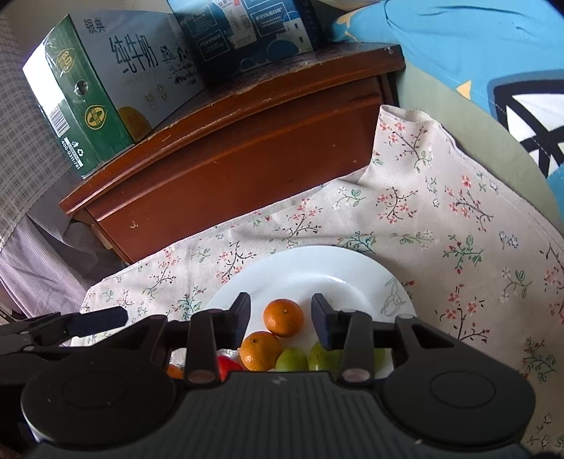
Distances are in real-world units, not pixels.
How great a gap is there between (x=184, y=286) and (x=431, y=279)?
0.925 feet

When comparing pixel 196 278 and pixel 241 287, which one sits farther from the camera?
pixel 196 278

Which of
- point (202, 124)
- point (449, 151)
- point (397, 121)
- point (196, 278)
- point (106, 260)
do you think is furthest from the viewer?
point (106, 260)

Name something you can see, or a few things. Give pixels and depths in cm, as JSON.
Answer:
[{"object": "blue carton box", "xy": [246, 31], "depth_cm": 36.1}, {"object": "white plate", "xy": [306, 275], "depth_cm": 25.4}, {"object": "green milk carton box", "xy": [94, 92], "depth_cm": 20.4}, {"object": "mandarin", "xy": [283, 316], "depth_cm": 20.7}]

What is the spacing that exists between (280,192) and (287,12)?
314 mm

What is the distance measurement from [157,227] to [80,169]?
0.143 metres

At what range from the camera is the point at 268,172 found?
1.033 ft

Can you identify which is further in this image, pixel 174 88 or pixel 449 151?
pixel 174 88

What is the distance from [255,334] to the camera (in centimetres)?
20.2

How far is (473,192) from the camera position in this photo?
0.169 metres

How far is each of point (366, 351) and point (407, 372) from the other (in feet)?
0.052

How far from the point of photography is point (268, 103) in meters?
0.242

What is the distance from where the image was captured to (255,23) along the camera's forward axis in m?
0.344

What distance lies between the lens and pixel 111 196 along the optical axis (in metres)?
0.305

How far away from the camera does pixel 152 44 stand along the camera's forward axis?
0.293 metres

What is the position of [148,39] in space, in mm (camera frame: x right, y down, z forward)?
(-201, -306, 282)

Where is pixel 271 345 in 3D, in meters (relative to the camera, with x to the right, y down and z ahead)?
(-0.005, 0.084, 0.194)

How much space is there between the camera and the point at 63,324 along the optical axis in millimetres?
137
